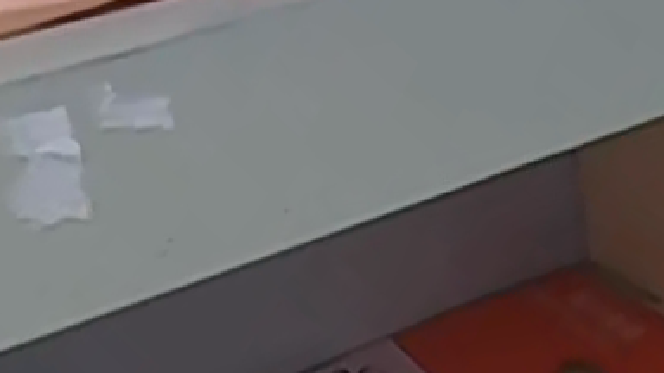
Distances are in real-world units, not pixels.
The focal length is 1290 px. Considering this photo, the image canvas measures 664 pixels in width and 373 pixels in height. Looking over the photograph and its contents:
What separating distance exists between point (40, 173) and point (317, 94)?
71 millimetres

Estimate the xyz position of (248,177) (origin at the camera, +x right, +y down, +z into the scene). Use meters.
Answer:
(-0.020, -0.002, 0.315)

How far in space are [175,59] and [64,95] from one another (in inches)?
1.03

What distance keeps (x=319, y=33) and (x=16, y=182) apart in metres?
0.079

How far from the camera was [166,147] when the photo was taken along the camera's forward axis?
0.991ft

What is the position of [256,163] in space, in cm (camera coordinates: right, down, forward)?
(-1.8, -0.6, 31.5)

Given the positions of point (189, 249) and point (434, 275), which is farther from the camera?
point (434, 275)

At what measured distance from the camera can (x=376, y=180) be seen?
0.341 meters

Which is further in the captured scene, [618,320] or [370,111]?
[618,320]

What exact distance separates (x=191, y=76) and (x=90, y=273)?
51mm

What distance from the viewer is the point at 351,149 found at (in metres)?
0.333

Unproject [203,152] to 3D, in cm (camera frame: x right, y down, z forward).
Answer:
(-3.0, -0.8, 30.6)

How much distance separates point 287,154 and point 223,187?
0.019 meters

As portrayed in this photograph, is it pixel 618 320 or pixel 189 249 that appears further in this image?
pixel 618 320

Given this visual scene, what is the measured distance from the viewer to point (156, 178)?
0.993 feet

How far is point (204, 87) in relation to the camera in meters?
0.302

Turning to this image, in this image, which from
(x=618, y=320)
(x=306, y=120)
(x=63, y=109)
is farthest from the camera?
(x=618, y=320)

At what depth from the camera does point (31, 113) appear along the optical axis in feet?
0.942

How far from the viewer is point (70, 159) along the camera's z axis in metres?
0.293

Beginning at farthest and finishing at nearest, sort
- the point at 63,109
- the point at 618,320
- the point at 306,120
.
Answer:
the point at 618,320
the point at 306,120
the point at 63,109

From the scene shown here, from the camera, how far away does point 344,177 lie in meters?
0.333

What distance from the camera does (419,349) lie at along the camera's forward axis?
2.183 feet

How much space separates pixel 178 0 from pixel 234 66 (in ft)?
0.158
